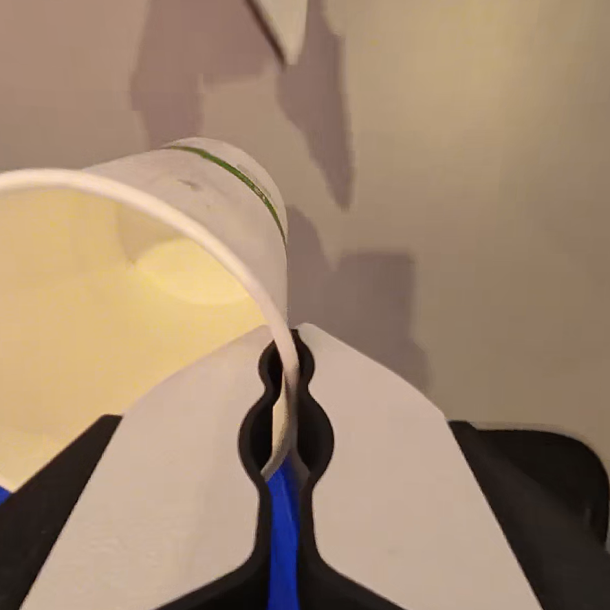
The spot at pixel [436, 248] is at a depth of 37.0 centimetres.
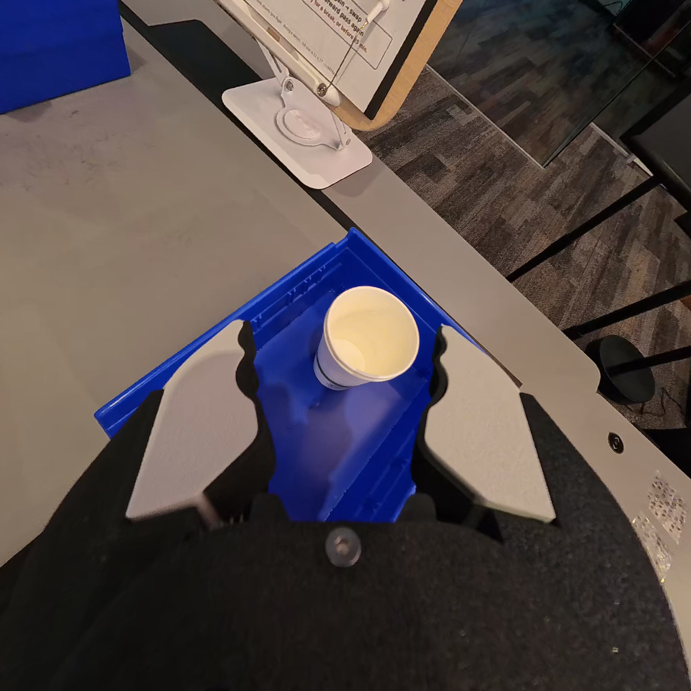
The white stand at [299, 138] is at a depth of 47.2 centimetres.
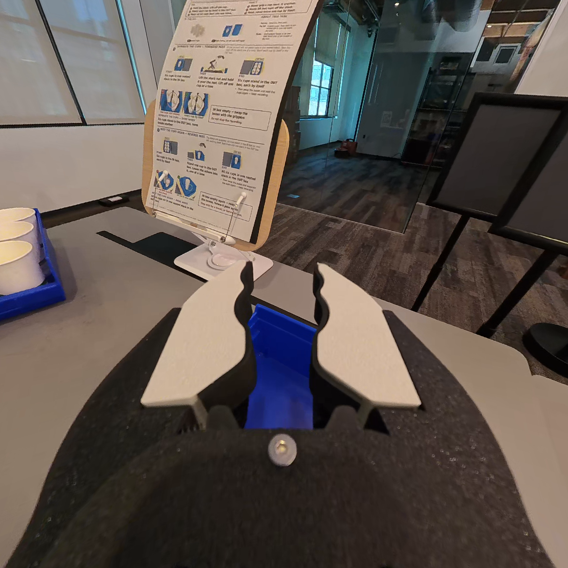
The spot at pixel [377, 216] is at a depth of 298.9 centimetres.
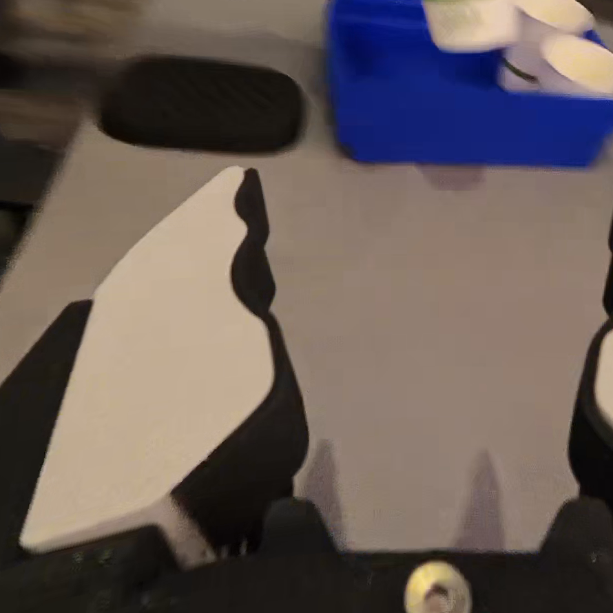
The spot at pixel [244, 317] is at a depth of 8.9 centimetres.
